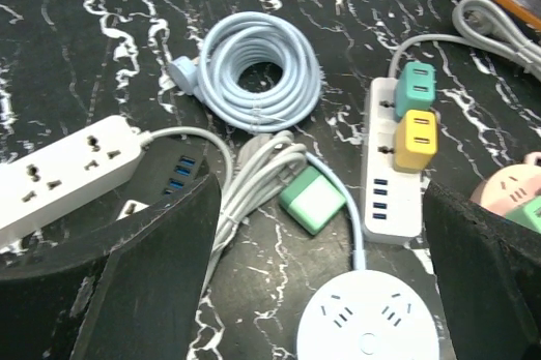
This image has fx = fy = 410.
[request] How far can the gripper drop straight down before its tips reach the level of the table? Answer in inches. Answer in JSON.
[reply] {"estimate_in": 8.6}
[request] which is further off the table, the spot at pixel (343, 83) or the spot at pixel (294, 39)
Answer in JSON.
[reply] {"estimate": "spot at pixel (294, 39)"}
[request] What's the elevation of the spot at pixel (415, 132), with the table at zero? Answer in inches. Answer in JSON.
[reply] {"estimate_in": 2.9}
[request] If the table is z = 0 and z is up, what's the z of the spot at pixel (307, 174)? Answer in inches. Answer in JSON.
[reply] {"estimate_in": 1.1}
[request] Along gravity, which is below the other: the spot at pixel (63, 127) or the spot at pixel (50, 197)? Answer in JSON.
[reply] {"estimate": "spot at pixel (63, 127)"}
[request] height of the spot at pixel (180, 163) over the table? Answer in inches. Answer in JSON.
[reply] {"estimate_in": 1.2}
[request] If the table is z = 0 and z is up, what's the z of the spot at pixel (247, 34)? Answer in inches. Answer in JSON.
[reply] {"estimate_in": 2.4}
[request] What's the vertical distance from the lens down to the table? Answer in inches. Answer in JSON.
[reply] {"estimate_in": 14.1}
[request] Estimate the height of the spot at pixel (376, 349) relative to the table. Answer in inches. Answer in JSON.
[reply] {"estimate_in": 1.1}
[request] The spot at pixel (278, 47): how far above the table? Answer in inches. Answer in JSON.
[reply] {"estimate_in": 1.7}
